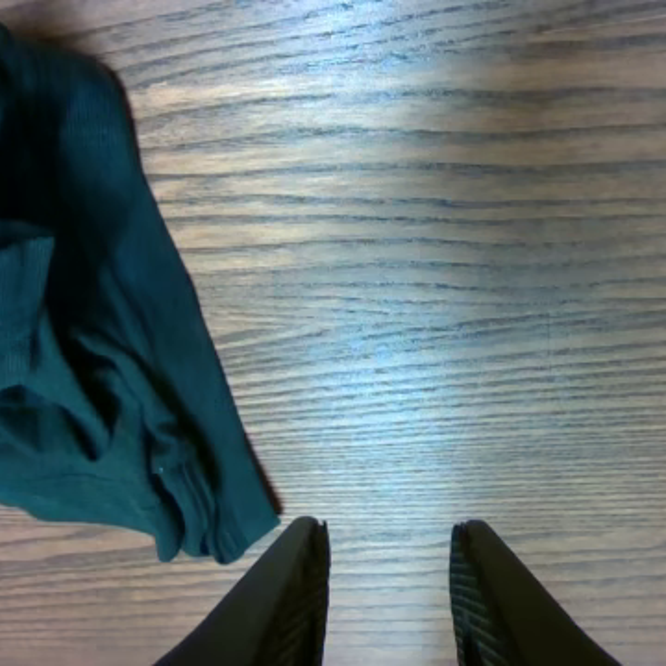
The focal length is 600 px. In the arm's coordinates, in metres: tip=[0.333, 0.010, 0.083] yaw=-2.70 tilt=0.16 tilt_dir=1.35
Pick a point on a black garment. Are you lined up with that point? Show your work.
Black garment: at (12, 376)
Going straight down, the gripper lands at: (420, 286)
Error right in the image: about -0.109 m
Error up in the image: about -0.017 m
Image right, in the arm's axes = (cos(yaw), sin(yaw)) = (cos(-2.70), sin(-2.70)) = (-0.904, -0.427)
Image up, in the arm's axes = (-sin(yaw), cos(yaw)) = (0.427, -0.904)
Move = error right * image right + error up * image up = -0.109 * (-0.904, -0.427) + (-0.017) * (0.427, -0.904) = (0.091, 0.062) m
New position = tip + move = (0.333, 0.010) + (0.091, 0.062) = (0.424, 0.072) m
Length of the move = sqrt(0.091^2 + 0.062^2) = 0.110 m
Lined up (within 0.02 m)? 0.110 >= 0.02, so no
